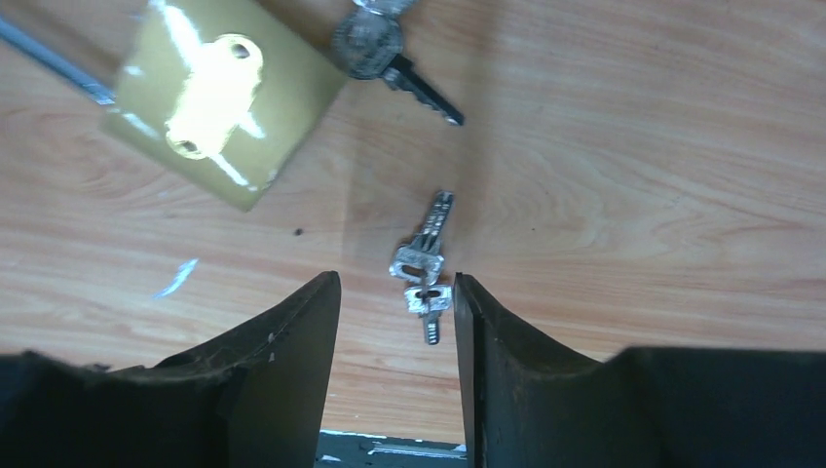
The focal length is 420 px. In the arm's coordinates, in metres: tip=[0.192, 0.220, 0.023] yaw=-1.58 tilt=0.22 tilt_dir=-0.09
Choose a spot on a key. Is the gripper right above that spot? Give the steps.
Key: pixel (417, 258)
Going straight down, the gripper lands at: (392, 257)
Gap right in the picture: about 0.009 m
Gap up in the picture: about 0.000 m
Picture right, in the arm's axes = (cos(yaw), sin(yaw)) = (cos(-1.58), sin(-1.58)) = (-0.009, -1.000)
Picture up, in the arm's axes = (-sin(yaw), cos(yaw)) = (1.000, -0.009)
Move = gap right * picture right + gap up * picture up = 0.009 * (-0.009, -1.000) + 0.000 * (1.000, -0.009) = (0.000, -0.009) m
New position = tip + move = (0.192, 0.220) + (0.000, -0.009) = (0.192, 0.211) m
Length of the move = sqrt(0.000^2 + (-0.009)^2) = 0.009 m
Lined up (within 0.02 m)? 0.009 < 0.02, so yes
